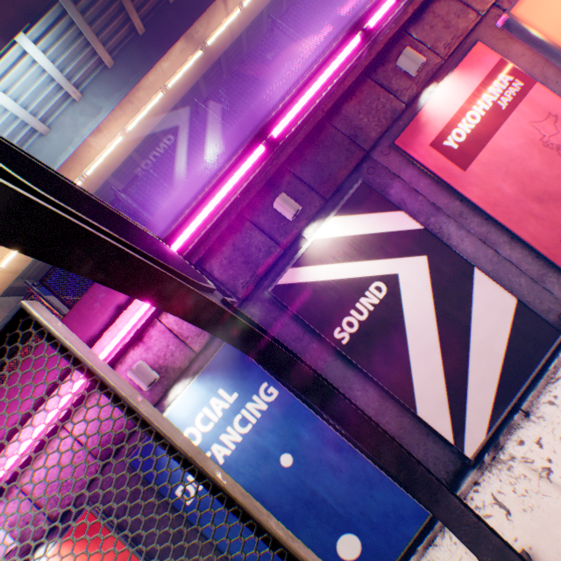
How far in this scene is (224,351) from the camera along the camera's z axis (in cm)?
482

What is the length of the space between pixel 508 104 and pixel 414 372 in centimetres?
521

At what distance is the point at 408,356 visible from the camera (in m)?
4.76

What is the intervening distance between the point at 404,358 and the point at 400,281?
1.31m

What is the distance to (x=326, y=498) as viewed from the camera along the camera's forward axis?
4.55 m

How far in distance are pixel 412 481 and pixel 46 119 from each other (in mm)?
15033

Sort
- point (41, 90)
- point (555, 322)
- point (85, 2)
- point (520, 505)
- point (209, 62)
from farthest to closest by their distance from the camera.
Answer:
point (209, 62) → point (41, 90) → point (85, 2) → point (555, 322) → point (520, 505)

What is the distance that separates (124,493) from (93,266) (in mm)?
4947

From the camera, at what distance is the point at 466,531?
2848 millimetres

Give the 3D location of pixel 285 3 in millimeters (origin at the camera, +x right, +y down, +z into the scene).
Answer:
(278, -15929, 16156)

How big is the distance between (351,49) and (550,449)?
6.57m

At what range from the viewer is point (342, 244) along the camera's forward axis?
4973mm

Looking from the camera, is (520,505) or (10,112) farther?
(10,112)

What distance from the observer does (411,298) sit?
15.9 feet

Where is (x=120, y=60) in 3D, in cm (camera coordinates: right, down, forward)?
(-613, -844, 1074)

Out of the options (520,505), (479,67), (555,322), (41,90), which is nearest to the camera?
(520,505)

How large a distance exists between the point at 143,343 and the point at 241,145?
13.3 feet

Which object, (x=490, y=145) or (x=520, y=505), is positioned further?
(x=490, y=145)

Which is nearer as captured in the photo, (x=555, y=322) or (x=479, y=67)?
(x=555, y=322)

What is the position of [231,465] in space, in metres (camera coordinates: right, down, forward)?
(-0.80, 3.06, 4.63)

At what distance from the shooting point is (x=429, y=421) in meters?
4.65

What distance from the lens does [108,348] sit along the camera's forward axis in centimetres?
467

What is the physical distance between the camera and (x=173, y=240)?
164 inches
